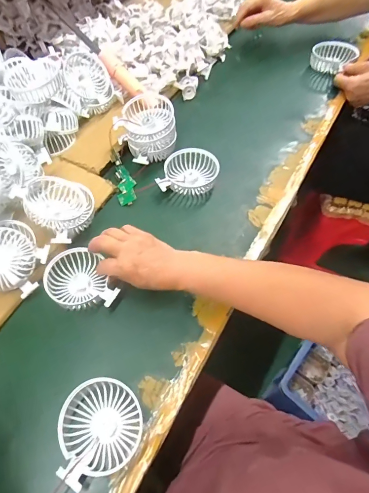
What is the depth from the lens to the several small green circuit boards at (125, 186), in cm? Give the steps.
Edges: (121, 162), (124, 206)
Physical size parallel to the image plane ~ 7.5 cm
Apparent size = sqrt((124 - 121)**2 + (206 - 162)**2) = 44 px
Focal length ~ 320 px
Distance = focal length * physical size / apparent size = 320 * 7.5 / 44 = 54.5 cm
